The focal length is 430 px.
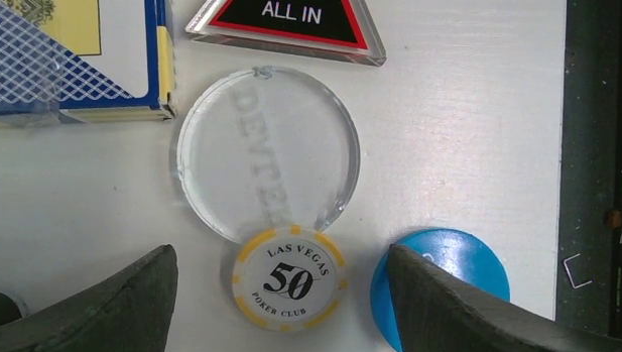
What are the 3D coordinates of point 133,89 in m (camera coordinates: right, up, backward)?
(-0.056, 0.027, -0.135)

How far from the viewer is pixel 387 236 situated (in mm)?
160

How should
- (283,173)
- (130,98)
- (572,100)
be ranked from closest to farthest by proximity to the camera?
(130,98)
(283,173)
(572,100)

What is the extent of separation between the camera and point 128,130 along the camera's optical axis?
0.504ft

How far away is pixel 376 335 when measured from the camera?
0.516ft

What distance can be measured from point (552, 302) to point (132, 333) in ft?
0.488

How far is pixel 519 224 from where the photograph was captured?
165 millimetres

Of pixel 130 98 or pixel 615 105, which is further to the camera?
pixel 615 105

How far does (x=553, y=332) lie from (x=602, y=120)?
14.8 centimetres

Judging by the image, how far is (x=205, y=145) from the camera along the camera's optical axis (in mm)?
153

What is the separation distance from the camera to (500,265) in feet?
0.520

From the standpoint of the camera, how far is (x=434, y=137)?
0.538 ft

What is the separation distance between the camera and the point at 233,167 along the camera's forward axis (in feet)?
0.503

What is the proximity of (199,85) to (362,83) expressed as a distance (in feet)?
0.195

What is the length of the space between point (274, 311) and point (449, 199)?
0.249 ft

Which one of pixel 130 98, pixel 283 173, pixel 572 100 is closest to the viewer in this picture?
pixel 130 98

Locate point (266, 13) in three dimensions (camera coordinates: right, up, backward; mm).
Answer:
(-16, 57, -154)

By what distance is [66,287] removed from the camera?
0.148 metres

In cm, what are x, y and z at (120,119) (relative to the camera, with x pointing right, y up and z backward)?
(-6.6, 1.9, -14.7)

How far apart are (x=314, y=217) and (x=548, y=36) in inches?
4.41

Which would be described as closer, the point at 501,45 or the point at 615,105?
the point at 501,45

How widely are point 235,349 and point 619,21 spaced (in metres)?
0.206

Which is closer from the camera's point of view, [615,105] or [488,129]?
[488,129]
